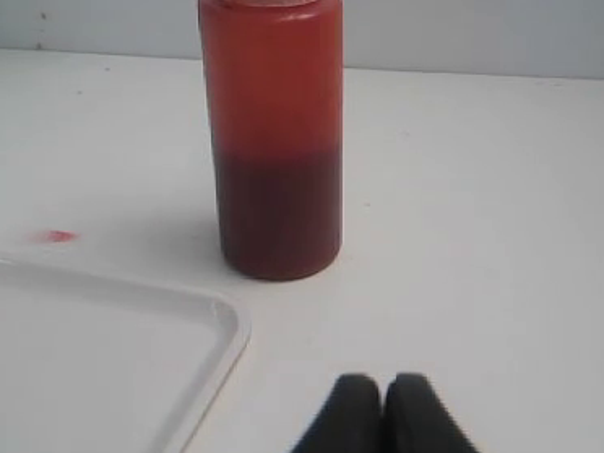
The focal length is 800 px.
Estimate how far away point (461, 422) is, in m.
0.365
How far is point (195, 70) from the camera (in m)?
0.711
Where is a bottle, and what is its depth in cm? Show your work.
Location: (270, 112)
Opposite edges: (207, 87), (341, 87)
Size in the image = 341 - 207 = 134 px
Actual size ≈ 6.8 cm
Distance from the camera = focal length · actual size / size in the image = 800 · 6.8 / 134 = 40.6 cm
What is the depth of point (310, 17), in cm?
37.6
